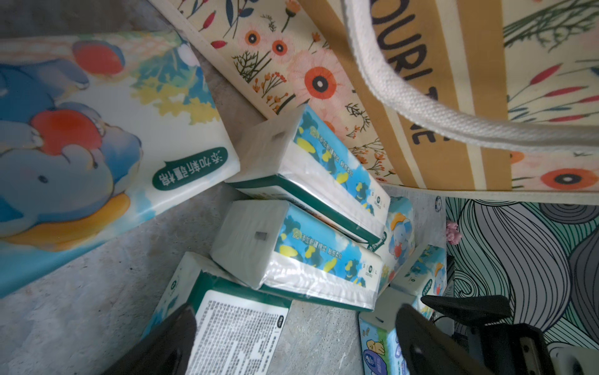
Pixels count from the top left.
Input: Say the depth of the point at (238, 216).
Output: 18.1 centimetres.
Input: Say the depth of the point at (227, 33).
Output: 17.9 centimetres.
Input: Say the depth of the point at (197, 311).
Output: 13.5 centimetres.
